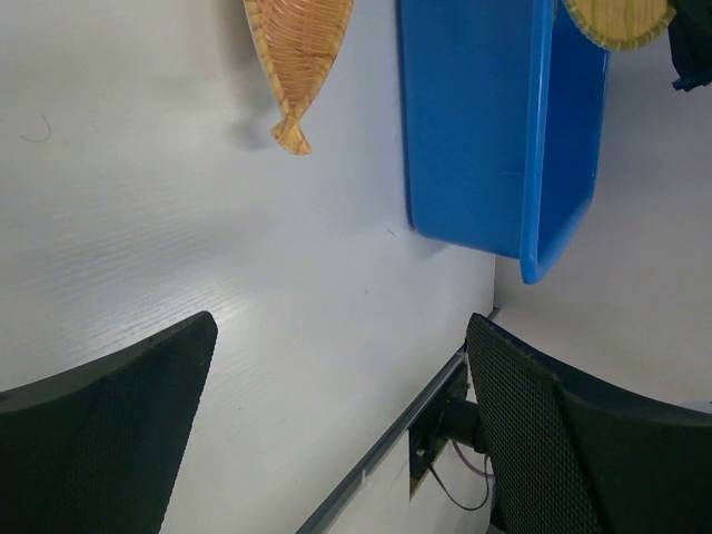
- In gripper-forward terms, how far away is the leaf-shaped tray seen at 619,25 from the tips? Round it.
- Approx. 14 inches.
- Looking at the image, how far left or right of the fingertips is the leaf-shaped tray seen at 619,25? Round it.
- Should be 10 inches to the right.
